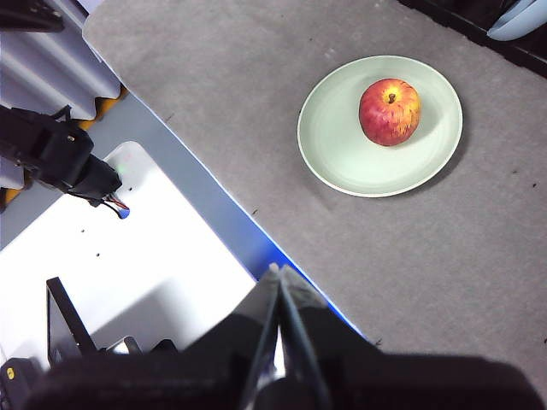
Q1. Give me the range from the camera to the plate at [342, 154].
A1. 50.5 centimetres

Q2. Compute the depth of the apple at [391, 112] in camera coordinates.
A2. 43.3 centimetres

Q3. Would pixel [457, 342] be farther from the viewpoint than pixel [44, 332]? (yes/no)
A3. No

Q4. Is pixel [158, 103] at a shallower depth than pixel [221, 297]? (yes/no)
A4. No

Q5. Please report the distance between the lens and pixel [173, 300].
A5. 49.6 centimetres

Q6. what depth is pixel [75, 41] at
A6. 143.2 centimetres

